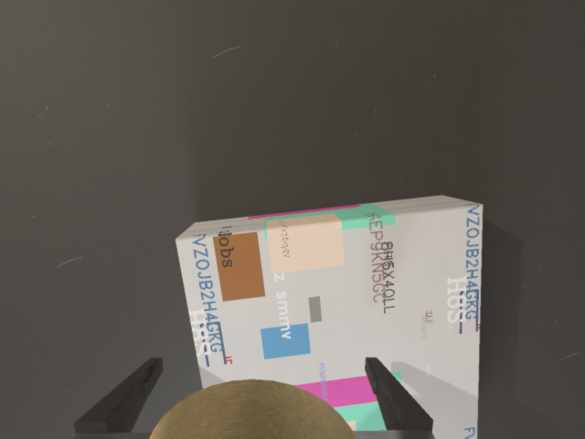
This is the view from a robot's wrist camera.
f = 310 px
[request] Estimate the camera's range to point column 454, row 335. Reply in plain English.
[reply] 18.0 centimetres, roughly.
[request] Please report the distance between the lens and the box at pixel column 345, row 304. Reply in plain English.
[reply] It's 17.1 centimetres away.
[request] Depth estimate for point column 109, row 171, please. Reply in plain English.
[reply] The camera is 19.0 centimetres from point column 109, row 171.
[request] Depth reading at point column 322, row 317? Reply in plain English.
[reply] I'd say 17.2 centimetres.
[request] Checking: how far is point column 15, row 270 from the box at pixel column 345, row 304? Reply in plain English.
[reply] I get 20.8 centimetres.
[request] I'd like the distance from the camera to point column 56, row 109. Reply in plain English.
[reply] Approximately 18.2 centimetres.
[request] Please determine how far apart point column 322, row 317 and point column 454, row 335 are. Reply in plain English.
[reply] Roughly 7.9 centimetres.
